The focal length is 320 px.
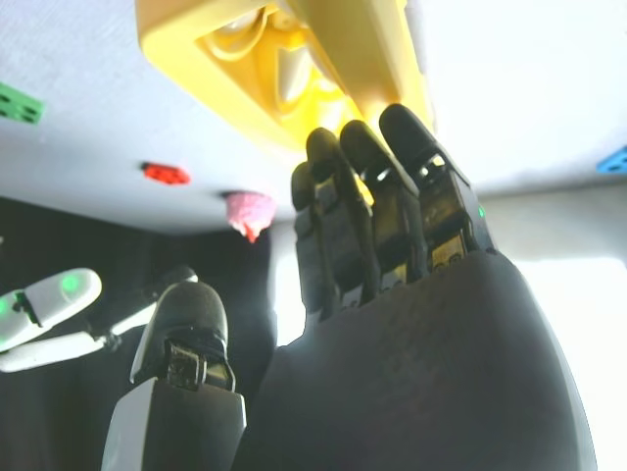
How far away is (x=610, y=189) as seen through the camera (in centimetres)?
36.7

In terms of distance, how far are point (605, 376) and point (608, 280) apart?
10.2 cm

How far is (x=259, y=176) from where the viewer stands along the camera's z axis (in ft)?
1.220

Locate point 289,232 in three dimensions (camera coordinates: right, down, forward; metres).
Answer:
(-0.078, -0.023, 0.583)

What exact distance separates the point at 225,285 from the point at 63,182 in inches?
13.05

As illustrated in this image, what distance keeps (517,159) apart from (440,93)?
137mm

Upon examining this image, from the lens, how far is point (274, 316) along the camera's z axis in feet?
1.856

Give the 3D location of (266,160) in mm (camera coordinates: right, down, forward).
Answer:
(-68, -88, 332)

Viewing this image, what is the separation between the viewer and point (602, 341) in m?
0.331

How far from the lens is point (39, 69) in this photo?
0.207 meters

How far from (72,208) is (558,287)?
2.352 ft

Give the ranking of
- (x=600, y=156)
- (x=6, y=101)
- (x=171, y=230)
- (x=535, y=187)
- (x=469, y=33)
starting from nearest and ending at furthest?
(x=469, y=33), (x=6, y=101), (x=600, y=156), (x=535, y=187), (x=171, y=230)

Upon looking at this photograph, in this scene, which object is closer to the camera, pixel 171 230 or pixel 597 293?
pixel 597 293

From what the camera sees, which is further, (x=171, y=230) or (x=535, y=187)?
(x=171, y=230)

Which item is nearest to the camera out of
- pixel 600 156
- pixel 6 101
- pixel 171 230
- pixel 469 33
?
pixel 469 33

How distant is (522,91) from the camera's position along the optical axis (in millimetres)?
216

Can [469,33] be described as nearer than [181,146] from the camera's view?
Yes

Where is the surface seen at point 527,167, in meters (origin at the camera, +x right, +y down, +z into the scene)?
(0.201, -0.079, 0.326)

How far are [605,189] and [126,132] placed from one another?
0.517 meters

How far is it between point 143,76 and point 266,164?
0.470 feet

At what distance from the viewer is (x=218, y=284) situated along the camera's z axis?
67.2cm

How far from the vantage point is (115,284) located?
640 mm

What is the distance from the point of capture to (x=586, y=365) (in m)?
0.338
